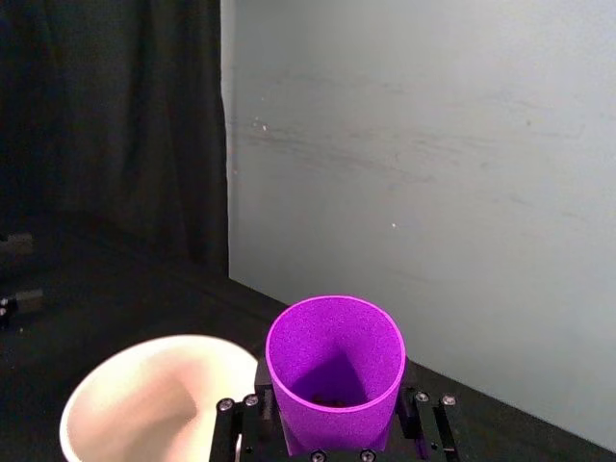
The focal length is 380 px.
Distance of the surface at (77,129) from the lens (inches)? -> 30.0 inches or so.
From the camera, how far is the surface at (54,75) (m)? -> Close to 0.712 metres.
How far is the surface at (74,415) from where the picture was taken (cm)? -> Estimated at 25.1 centimetres.
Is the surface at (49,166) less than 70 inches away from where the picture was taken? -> yep
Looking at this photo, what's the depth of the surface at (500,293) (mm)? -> Its depth is about 648 millimetres.
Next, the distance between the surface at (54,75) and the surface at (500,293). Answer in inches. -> ~35.7 inches
